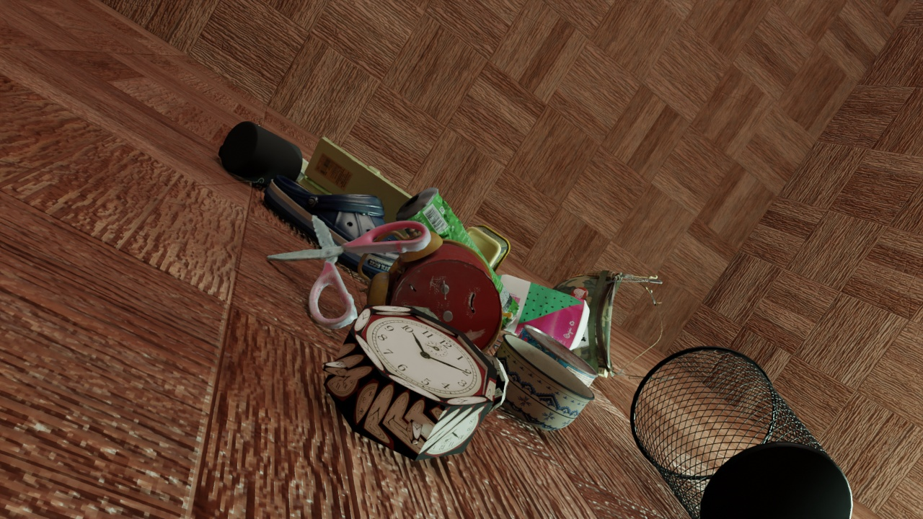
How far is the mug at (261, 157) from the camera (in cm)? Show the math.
Edge pixels: (224, 139), (298, 177)
Actual size across the view ≈ 12.3 cm
Apparent size = √((298 - 224)² + (177 - 139)²) = 83 px
Focal length ≈ 660 px
Distance = focal length · actual size / apparent size = 660 · 12.3 / 83 = 97.8 cm
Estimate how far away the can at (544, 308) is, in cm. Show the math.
Edge pixels: (501, 281), (589, 309)
Actual size across the view ≈ 15.1 cm
Apparent size = √((589 - 501)² + (309 - 281)²) = 92 px
Distance = focal length · actual size / apparent size = 660 · 15.1 / 92 = 108.3 cm
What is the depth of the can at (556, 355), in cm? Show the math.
Edge pixels: (522, 328), (594, 380)
Actual size across the view ≈ 13.2 cm
Apparent size = √((594 - 522)² + (380 - 328)²) = 89 px
Distance = focal length · actual size / apparent size = 660 · 13.2 / 89 = 97.9 cm
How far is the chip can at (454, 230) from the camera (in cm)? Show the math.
Edge pixels: (405, 201), (517, 317)
Actual size across the view ≈ 22.7 cm
Apparent size = √((517 - 405)² + (317 - 201)²) = 161 px
Distance = focal length · actual size / apparent size = 660 · 22.7 / 161 = 93.1 cm
